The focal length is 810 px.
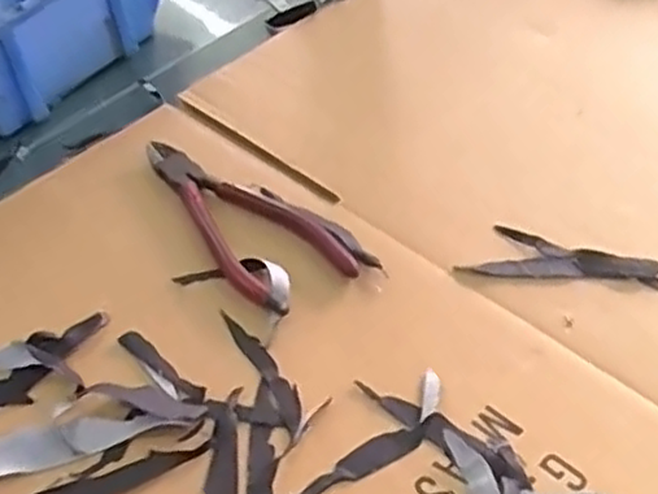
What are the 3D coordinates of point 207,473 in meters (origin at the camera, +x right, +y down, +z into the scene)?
(-0.053, 0.098, 0.354)

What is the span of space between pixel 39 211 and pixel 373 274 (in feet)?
0.662

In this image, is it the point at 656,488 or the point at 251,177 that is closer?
the point at 656,488

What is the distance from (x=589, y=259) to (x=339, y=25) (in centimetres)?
26.4

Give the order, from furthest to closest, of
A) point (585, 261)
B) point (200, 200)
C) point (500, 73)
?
point (500, 73), point (200, 200), point (585, 261)

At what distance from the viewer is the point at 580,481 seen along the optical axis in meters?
0.337

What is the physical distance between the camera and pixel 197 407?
0.372 metres

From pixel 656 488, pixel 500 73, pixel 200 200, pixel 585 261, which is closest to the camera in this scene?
pixel 656 488

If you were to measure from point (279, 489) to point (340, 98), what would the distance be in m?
0.271

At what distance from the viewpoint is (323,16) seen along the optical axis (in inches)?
23.20

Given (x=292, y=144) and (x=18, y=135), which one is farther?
(x=18, y=135)

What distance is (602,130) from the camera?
49.3cm

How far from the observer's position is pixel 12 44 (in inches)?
20.36

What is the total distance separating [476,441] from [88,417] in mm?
175

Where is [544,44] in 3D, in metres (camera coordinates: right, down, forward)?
(0.149, -0.140, 0.558)

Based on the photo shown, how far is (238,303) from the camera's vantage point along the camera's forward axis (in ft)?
1.375

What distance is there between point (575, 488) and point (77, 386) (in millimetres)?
228

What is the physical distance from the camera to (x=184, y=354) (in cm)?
39.7

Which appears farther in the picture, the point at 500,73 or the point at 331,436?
the point at 500,73

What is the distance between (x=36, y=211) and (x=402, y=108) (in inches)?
9.09

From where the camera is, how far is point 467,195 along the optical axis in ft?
1.508

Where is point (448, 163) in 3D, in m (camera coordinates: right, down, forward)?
(0.071, -0.050, 0.480)

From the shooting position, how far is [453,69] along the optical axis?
53.9 cm
